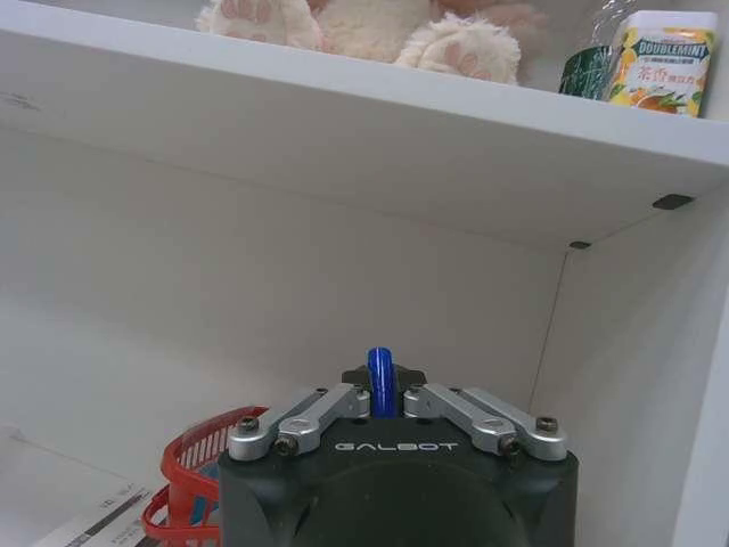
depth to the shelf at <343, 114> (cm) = 22.6
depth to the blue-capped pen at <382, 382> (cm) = 20.4
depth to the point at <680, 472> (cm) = 17.5
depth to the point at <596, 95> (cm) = 27.2
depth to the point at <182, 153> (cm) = 40.0
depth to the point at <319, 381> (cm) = 43.2
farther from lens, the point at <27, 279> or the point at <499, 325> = point at <27, 279>
